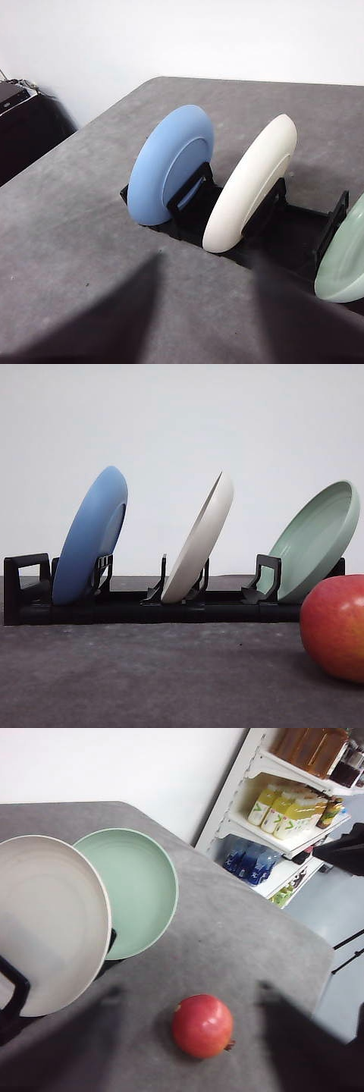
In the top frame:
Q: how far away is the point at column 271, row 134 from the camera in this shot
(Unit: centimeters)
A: Looks like 35.1 cm.
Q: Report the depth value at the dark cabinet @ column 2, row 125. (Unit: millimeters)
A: Close to 1658 mm.
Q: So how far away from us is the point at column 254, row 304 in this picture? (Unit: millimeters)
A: Maybe 423 mm.
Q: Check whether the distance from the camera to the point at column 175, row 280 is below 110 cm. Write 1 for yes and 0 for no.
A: 1
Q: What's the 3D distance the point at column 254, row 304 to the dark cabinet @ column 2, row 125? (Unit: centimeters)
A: My estimate is 159.5 cm.
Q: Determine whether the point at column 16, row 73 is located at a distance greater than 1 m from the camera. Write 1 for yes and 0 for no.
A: 1
